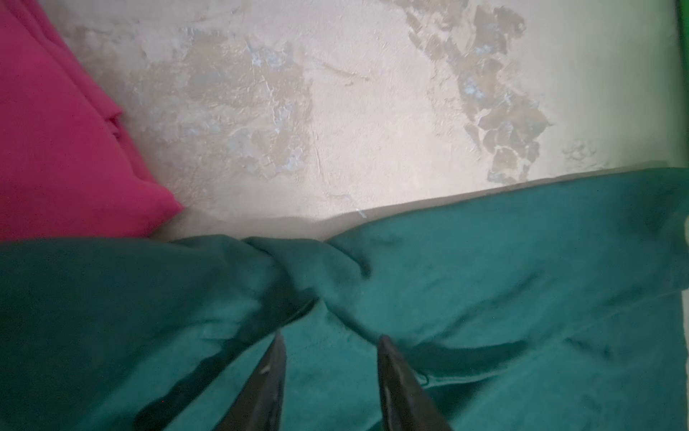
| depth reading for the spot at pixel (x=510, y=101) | 0.214 m |
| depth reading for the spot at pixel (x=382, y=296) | 0.163 m |
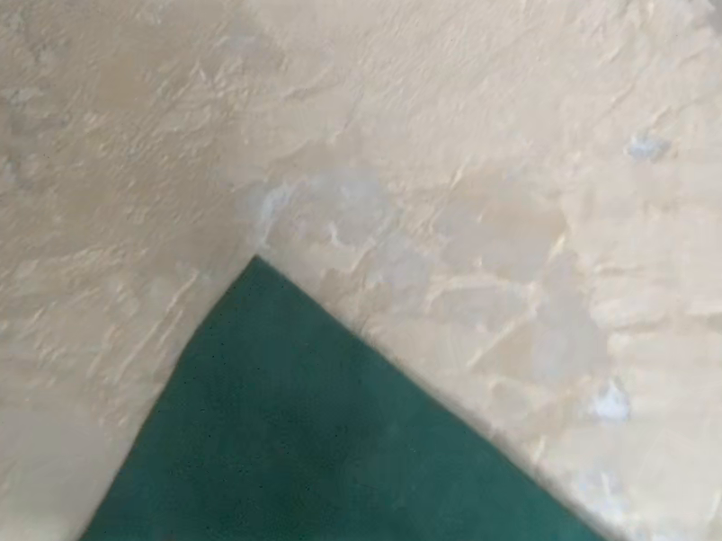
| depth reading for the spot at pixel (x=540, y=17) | 0.145 m |
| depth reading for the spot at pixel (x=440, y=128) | 0.141 m |
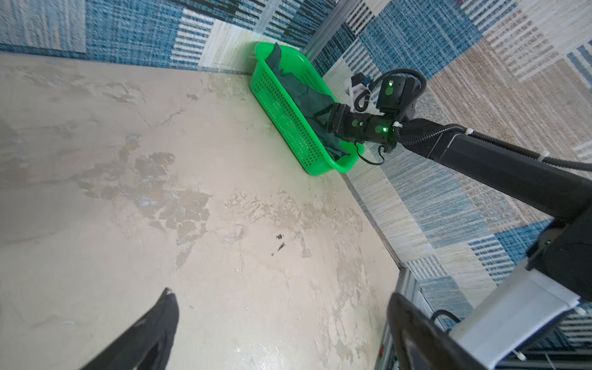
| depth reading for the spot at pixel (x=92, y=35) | 0.317 m |
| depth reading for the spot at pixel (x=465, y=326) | 0.389 m |
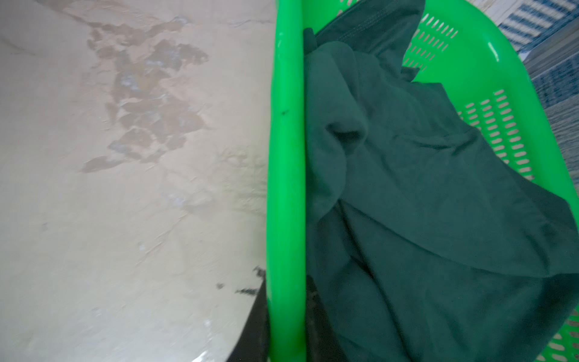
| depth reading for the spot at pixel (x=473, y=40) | 0.208 m |
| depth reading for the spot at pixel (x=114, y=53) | 0.228 m |
